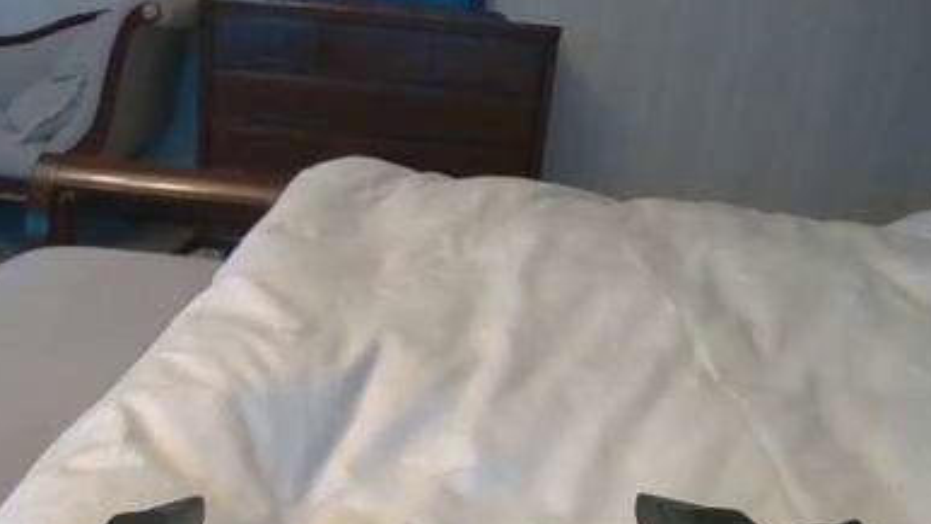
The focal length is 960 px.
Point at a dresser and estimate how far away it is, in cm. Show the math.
Location: (305, 80)
Endpoints: (201, 84), (551, 95)
Size in the image = √((551 − 201)² + (95 − 84)²) = 350 px
Physical size ≈ 112.6 cm
Depth = focal length × physical size ÷ size in the image = 960 × 112.6 ÷ 350 = 308.8 cm
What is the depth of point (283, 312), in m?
0.815
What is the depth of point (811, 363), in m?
0.875
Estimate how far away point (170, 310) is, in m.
1.374
